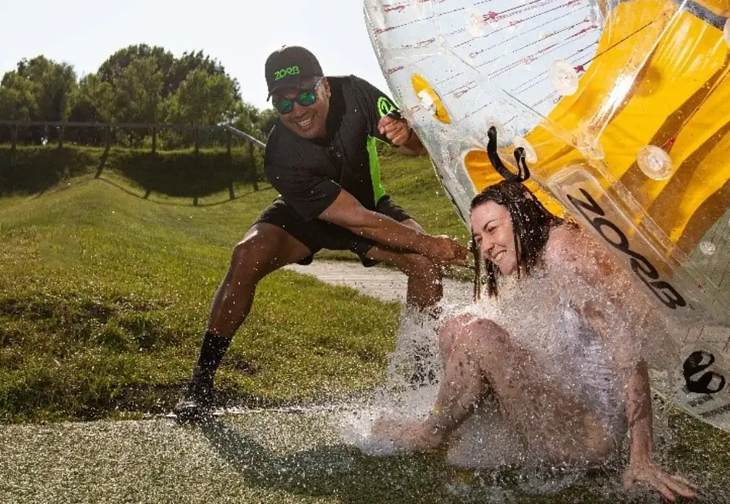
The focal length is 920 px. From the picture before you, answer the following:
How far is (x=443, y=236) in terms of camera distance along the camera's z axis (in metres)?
3.59

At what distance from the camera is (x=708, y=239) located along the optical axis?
7.92ft

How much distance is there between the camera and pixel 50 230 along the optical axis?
348 inches

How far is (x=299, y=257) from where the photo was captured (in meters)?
4.08

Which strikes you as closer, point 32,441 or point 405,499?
point 405,499

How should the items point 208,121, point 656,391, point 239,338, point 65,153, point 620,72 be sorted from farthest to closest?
point 208,121 → point 65,153 → point 239,338 → point 656,391 → point 620,72

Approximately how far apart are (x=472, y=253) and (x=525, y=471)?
0.79m

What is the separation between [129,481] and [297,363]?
255 cm

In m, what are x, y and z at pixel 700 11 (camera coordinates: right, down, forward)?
(0.86, -0.62, 2.37)

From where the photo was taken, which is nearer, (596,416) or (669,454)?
(596,416)

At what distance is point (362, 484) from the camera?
2.88m

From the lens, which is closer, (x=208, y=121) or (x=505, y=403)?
(x=505, y=403)

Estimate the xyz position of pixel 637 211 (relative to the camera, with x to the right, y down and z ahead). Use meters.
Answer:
(0.70, -0.10, 2.36)

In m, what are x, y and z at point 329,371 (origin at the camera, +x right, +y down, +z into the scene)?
(-0.20, 0.69, 5.33)

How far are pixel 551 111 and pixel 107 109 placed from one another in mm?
34170

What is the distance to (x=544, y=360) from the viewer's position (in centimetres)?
278

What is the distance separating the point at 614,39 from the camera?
2.61 m

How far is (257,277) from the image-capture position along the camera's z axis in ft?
13.0

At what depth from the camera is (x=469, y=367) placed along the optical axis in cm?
277

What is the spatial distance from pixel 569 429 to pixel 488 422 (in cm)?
26

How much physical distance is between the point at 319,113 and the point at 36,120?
3467 cm

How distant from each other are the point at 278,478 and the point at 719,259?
1504mm

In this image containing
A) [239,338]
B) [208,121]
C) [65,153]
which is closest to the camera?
[239,338]
